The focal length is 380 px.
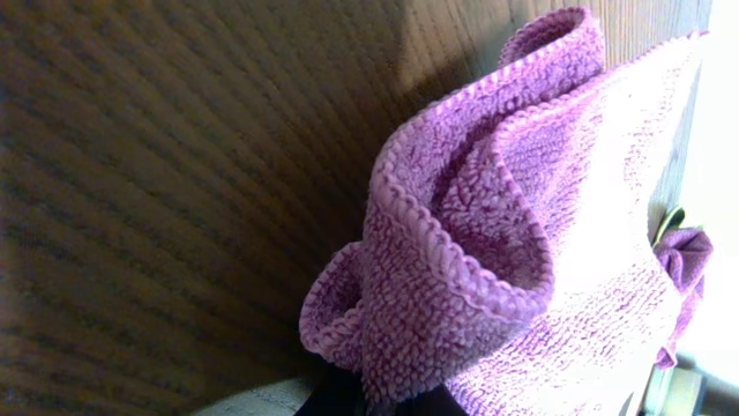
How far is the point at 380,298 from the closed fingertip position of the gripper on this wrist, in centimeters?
3.4

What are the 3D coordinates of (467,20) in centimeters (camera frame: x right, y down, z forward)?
(2.5, -4.9, 9.8)

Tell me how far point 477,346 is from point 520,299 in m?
0.011

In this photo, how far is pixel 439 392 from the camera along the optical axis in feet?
0.204

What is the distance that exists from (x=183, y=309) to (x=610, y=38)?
206 mm

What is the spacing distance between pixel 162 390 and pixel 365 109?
0.214 feet

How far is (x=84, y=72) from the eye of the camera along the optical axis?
4.7 centimetres

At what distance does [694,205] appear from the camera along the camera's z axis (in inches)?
23.25

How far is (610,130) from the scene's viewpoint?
0.104 m

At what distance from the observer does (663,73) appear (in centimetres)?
10.6

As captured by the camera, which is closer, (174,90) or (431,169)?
(174,90)

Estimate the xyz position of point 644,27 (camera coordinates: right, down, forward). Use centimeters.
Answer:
(15.2, -10.1, 20.7)

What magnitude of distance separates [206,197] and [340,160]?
28 millimetres

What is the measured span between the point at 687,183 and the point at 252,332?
2.290 feet

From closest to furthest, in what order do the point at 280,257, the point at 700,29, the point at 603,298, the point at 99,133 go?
1. the point at 99,133
2. the point at 280,257
3. the point at 603,298
4. the point at 700,29

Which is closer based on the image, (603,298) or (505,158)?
(505,158)

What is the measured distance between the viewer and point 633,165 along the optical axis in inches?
4.75

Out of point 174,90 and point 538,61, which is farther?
point 538,61

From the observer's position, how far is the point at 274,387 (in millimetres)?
82

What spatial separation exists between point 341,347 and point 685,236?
1.877 feet

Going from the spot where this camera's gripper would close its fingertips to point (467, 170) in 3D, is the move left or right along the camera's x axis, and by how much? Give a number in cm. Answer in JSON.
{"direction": "right", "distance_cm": 2.0}

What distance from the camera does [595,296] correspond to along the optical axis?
125 millimetres

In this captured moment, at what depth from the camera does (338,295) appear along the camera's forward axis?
0.264 feet

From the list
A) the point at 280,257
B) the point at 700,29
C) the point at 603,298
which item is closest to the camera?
the point at 280,257

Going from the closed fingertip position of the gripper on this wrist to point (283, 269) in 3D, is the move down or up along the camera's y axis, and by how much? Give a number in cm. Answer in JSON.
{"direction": "up", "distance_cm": 2.1}

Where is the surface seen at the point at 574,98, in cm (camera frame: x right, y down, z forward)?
(4.8, -2.6, 8.8)

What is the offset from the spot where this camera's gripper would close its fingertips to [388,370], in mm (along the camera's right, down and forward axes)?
(4, -6, -31)
